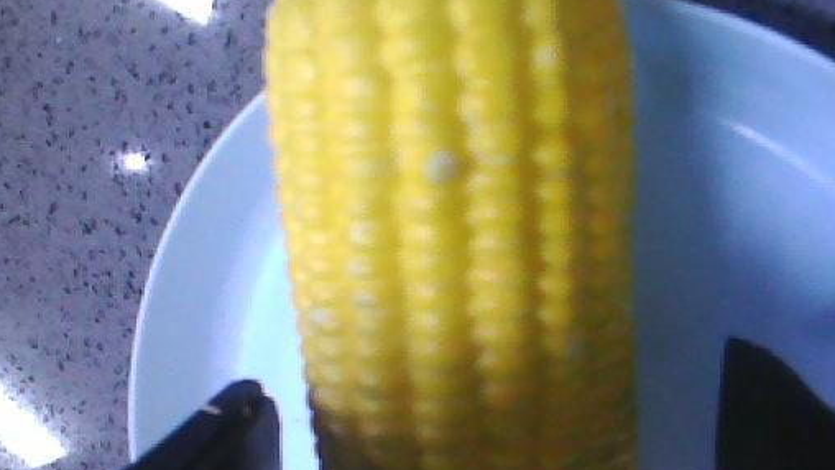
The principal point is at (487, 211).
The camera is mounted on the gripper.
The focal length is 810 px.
<question>In cm, how far is the corn from the fingertips along x, y and z, given camera axes x forward, y left, z up? Positive values mean it lies in that axis's positive direction from the fingertips.</question>
<answer>(-2.3, 0.7, 4.8)</answer>
